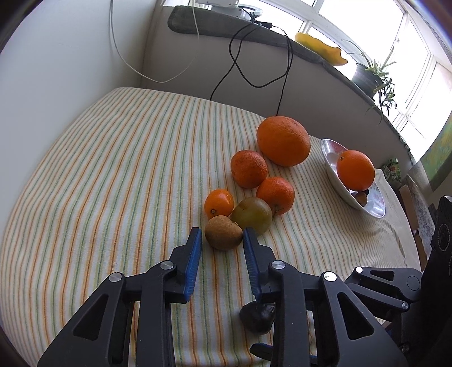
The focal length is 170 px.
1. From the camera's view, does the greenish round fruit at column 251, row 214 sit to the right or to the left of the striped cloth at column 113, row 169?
right
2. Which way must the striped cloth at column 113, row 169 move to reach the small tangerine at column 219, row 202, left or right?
right
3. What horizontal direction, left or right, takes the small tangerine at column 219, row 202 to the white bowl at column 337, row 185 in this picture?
right
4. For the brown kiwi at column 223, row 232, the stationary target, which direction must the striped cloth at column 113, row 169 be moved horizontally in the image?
right
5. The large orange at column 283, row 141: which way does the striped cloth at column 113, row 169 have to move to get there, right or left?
right
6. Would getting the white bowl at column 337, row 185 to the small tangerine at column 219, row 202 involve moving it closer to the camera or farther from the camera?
closer
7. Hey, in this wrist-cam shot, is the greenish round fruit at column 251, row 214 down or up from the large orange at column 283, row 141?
down
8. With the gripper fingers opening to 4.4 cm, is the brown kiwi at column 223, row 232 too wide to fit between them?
No
